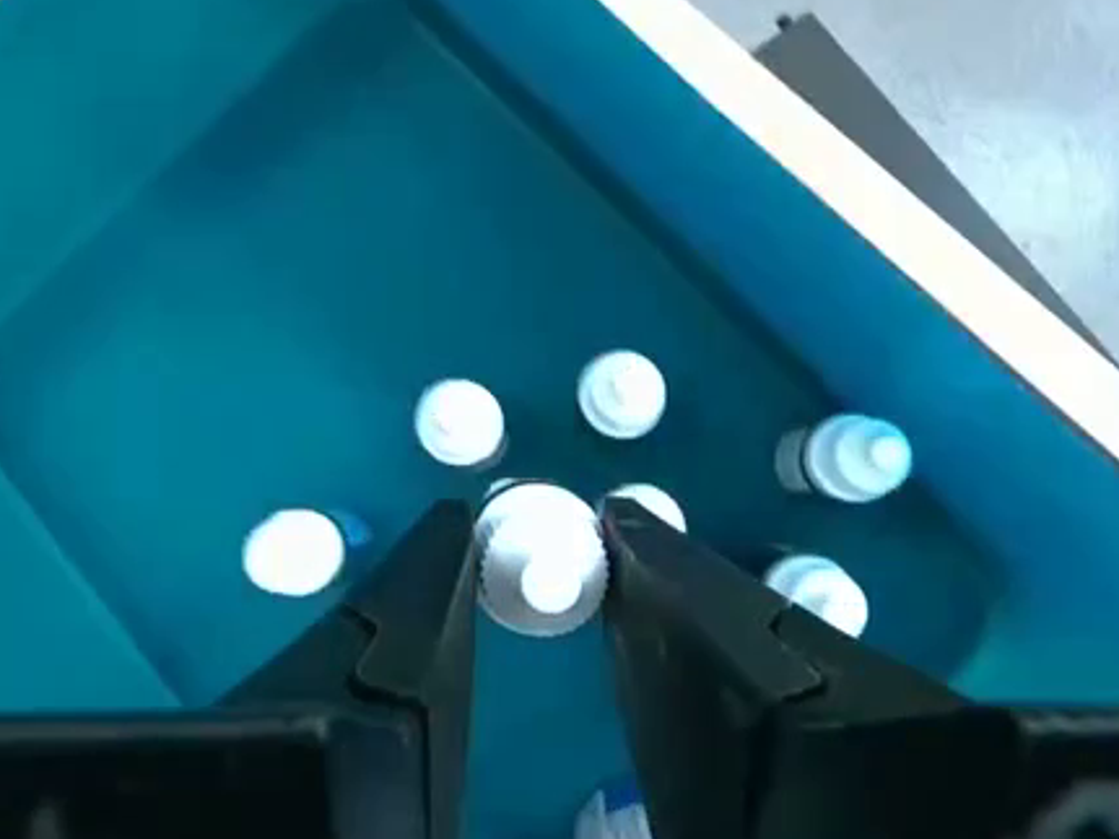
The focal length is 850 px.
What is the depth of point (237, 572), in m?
0.216
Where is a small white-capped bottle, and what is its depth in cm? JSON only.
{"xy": [845, 458], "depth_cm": 16.2}
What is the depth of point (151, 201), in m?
0.231
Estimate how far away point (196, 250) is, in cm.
22.8
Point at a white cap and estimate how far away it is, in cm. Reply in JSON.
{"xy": [619, 385], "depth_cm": 16.8}
